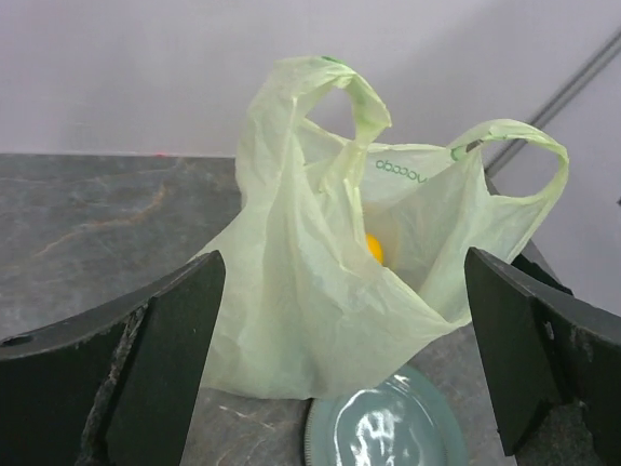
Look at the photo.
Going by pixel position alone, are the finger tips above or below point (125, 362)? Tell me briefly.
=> In the photo, the finger tips are above point (125, 362).
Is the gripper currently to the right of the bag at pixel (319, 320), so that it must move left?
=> Yep.
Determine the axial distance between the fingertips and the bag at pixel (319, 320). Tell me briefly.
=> About 8.8 cm.
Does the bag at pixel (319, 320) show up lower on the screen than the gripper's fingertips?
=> Yep.
